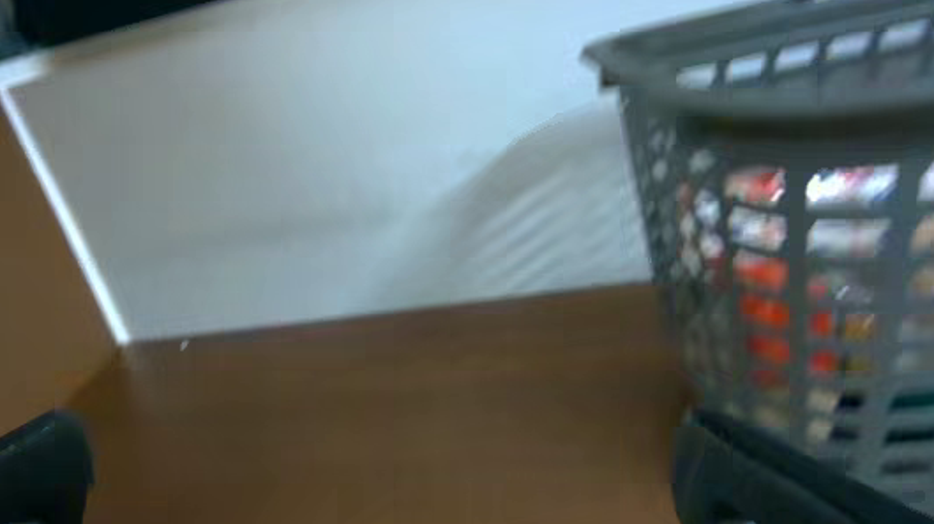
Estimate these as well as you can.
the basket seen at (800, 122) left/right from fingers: Right by 14.4 centimeters
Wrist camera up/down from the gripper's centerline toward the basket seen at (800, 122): Up
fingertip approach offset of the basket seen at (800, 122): 12.9 centimeters
